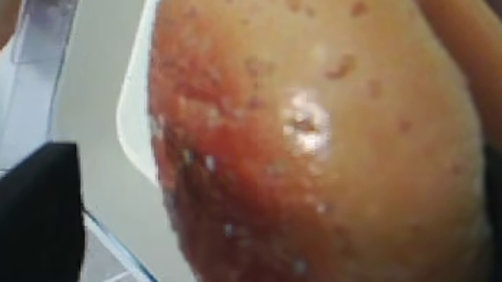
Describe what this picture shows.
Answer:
A blurry close-up of a large, shiny, rounded object coloured yellow-orange and red with brown spots, with a pale surface behind it and dark shapes at the left and right edges.
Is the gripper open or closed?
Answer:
The gripper looks open, with dark parts at the left and right edges of the view.
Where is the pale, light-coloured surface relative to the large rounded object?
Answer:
Behind it, to the left
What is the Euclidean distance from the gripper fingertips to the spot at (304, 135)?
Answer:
3.5 cm
